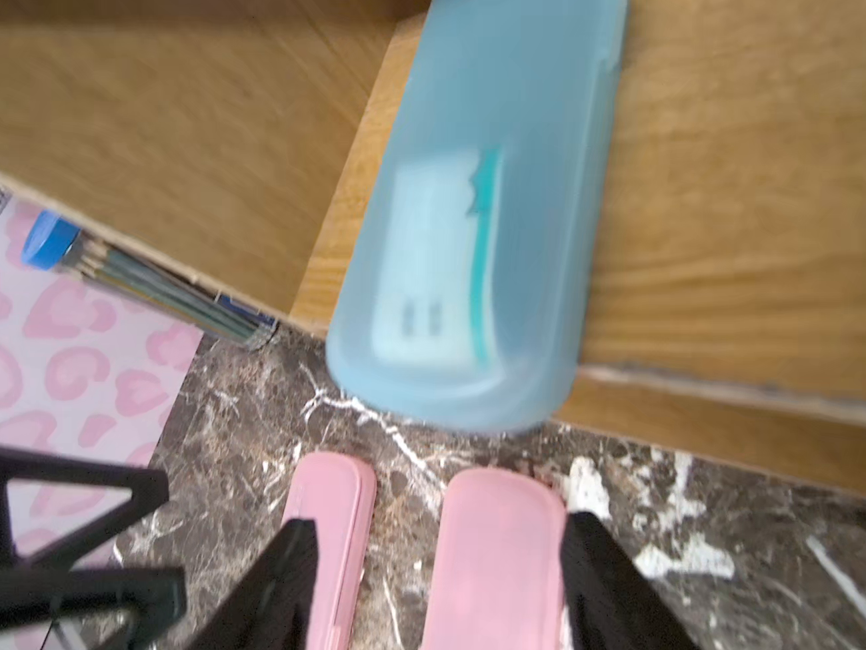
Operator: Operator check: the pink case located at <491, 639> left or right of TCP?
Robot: right
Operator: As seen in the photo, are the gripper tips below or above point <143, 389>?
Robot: below
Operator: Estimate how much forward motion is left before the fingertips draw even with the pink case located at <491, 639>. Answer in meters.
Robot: 0.075
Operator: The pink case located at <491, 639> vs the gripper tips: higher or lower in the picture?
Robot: lower
